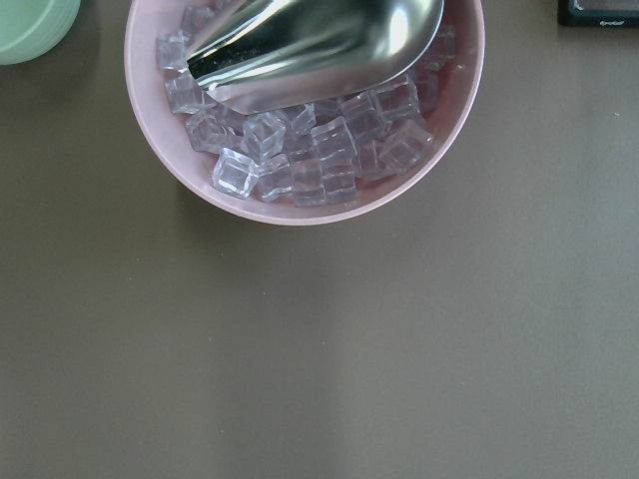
Which of point (323, 104) and point (361, 366) is at the greater distance from the camera?

point (361, 366)

Next: depth of point (542, 387) minus depth of point (337, 211). (in metres)

0.064

Depth order question: does point (153, 164) come after the ice bowl at (299, 110) going away from the camera?

Yes.

Checking: how far is point (521, 114) from my camera right now (metres)?

0.333

